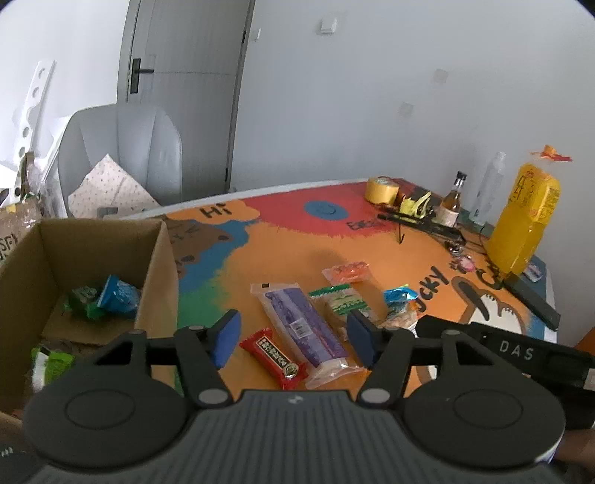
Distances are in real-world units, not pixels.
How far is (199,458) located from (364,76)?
128.5 cm

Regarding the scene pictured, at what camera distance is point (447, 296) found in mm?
383

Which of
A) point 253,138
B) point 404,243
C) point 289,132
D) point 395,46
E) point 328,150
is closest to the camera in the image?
point 404,243

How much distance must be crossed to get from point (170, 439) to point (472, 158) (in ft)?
3.37

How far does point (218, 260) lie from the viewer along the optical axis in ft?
1.22

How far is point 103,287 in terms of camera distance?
0.25 metres

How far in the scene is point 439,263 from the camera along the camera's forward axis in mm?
466

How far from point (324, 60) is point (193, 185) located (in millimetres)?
1313

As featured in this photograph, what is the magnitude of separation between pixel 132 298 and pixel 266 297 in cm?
14.1

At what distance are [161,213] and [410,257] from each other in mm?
449

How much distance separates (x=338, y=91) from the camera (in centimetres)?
113.3

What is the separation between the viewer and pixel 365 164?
113.8cm

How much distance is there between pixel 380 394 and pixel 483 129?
0.99m

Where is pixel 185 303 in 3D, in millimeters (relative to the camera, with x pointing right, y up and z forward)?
(-124, -61, 294)

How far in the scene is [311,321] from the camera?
27.0cm

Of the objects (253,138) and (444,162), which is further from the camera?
(253,138)

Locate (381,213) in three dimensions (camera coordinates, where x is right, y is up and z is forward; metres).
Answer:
(0.200, 0.084, 0.614)

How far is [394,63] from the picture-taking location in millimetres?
878

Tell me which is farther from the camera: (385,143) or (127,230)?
(385,143)

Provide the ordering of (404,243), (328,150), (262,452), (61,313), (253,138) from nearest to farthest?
(262,452)
(61,313)
(404,243)
(328,150)
(253,138)

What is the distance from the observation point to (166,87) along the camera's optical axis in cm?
143.8

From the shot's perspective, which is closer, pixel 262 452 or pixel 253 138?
pixel 262 452

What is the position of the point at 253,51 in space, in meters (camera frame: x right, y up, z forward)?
(-0.284, 1.361, 1.534)
